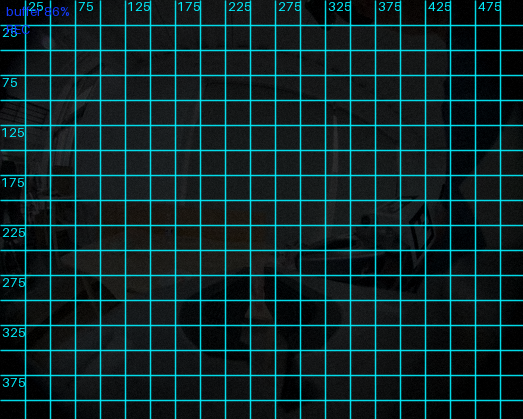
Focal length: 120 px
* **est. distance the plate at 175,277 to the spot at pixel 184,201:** 95.6cm
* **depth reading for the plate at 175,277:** 48.4cm
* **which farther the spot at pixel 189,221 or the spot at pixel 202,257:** The spot at pixel 189,221
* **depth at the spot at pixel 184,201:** 123.5cm
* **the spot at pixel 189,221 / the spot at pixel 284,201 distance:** 104.7cm
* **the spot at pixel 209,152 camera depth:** 126.3cm
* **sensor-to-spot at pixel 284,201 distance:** 145.2cm
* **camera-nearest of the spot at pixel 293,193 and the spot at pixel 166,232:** The spot at pixel 166,232
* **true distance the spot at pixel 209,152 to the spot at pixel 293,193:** 109.7cm
